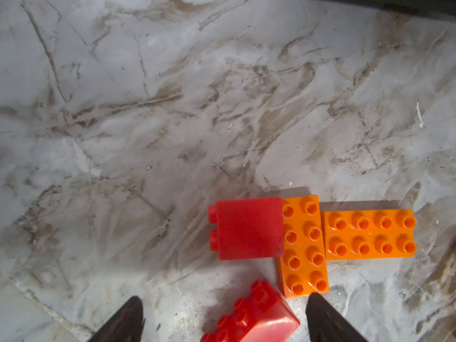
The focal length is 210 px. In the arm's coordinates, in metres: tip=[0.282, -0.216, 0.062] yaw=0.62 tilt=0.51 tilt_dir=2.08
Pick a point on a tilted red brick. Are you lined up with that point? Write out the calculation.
Tilted red brick: pixel (251, 332)
Where the gripper would land: (217, 271)
Gap right in the picture ≈ 0.018 m
Gap up in the picture ≈ -0.023 m
Picture right, in the arm's axes = (cos(yaw), sin(yaw)) = (cos(0.62), sin(0.62)) = (0.814, 0.581)
Picture up, in the arm's axes = (-sin(yaw), cos(yaw)) = (-0.581, 0.814)
Move = gap right * picture right + gap up * picture up = 0.018 * (0.814, 0.581) + (-0.023) * (-0.581, 0.814) = (0.028, -0.008) m
New position = tip + move = (0.282, -0.216) + (0.028, -0.008) = (0.310, -0.224) m
Length of the move = sqrt(0.028^2 + (-0.008)^2) = 0.029 m
Lined up (within 0.02 m)? 0.029 >= 0.02, so no
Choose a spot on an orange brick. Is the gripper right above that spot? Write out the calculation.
Orange brick: pixel (304, 246)
Where the gripper would land: (217, 271)
Gap right in the picture ≈ 0.059 m
Gap up in the picture ≈ 0.018 m
Picture right, in the arm's axes = (cos(yaw), sin(yaw)) = (cos(0.62), sin(0.62)) = (0.814, 0.581)
Picture up, in the arm's axes = (-sin(yaw), cos(yaw)) = (-0.581, 0.814)
Move = gap right * picture right + gap up * picture up = 0.059 * (0.814, 0.581) + 0.018 * (-0.581, 0.814) = (0.038, 0.049) m
New position = tip + move = (0.282, -0.216) + (0.038, 0.049) = (0.320, -0.167) m
Length of the move = sqrt(0.038^2 + 0.049^2) = 0.062 m
Lined up (within 0.02 m)? 0.062 >= 0.02, so no
